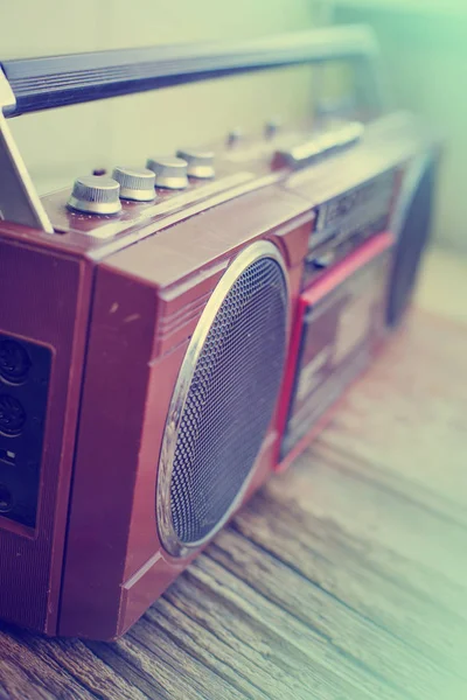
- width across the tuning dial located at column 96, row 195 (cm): 2
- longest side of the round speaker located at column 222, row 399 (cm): 13
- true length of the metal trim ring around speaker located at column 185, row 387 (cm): 12
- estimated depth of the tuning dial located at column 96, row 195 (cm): 44
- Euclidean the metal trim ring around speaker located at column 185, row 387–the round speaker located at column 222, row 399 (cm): 4
